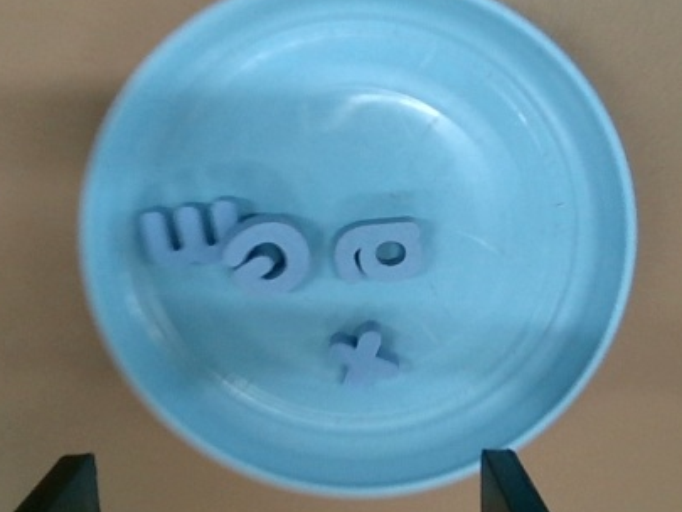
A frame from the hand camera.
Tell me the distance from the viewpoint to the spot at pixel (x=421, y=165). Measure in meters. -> about 0.245 meters
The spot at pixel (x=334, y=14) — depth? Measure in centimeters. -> about 22.1 centimeters
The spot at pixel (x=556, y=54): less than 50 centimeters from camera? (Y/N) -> Y
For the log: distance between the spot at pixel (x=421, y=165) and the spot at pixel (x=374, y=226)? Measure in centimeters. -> about 2.9 centimeters
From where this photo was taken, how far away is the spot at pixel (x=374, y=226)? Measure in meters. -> about 0.246 meters
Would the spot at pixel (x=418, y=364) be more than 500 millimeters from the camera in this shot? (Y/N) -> N
